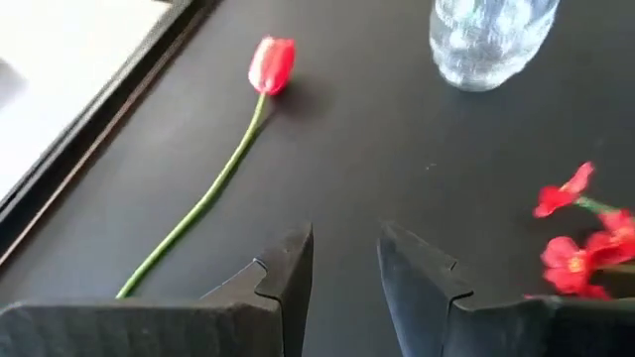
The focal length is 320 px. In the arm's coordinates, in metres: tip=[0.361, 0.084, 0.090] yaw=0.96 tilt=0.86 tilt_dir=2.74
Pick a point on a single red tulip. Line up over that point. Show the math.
Single red tulip: pixel (270, 64)
Spot straight below the gripper: (374, 286)
Offset right in the image ≈ -0.065 m
Offset up in the image ≈ 0.164 m
Image right, in the arm's axes = (cos(yaw), sin(yaw)) = (cos(0.96), sin(0.96)) = (0.574, 0.819)
Image up, in the arm's axes = (-sin(yaw), cos(yaw)) = (-0.819, 0.574)
Move = offset right * image right + offset up * image up = -0.065 * (0.574, 0.819) + 0.164 * (-0.819, 0.574) = (-0.172, 0.041) m
Goal = tip + move = (0.361, 0.084) + (-0.172, 0.041) = (0.189, 0.125) m
Distance to move = sqrt((-0.172)^2 + 0.041^2) = 0.177 m
Lined up to begin with (within 0.02 m)? 0.177 >= 0.02, so no
